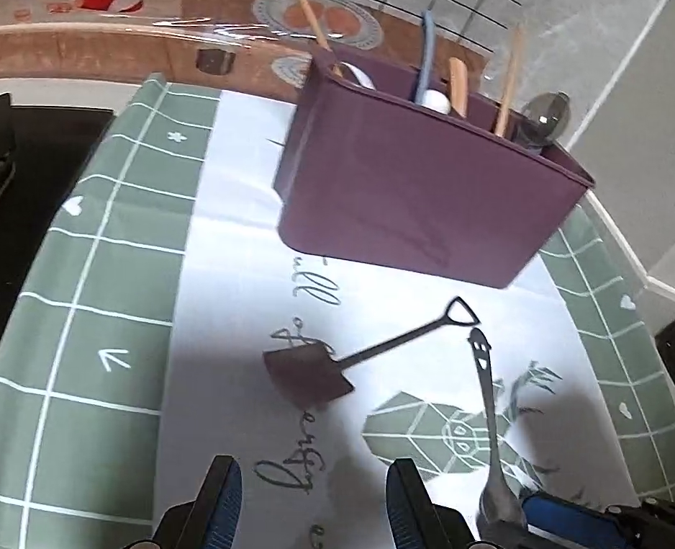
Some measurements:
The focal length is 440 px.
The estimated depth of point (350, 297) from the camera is 25 centimeters.
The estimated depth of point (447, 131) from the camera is 21 centimeters.
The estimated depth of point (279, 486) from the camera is 16 centimeters.
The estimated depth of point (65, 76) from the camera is 33 centimeters.
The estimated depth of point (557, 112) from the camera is 29 centimeters.
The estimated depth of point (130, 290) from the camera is 20 centimeters.
